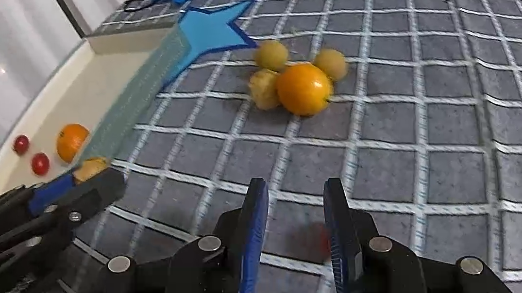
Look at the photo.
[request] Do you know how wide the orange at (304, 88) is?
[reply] 0.034 m
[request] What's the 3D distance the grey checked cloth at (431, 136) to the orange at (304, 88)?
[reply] 0.086 m
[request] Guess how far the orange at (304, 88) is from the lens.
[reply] 0.190 m
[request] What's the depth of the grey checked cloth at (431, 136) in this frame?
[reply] 0.173 m
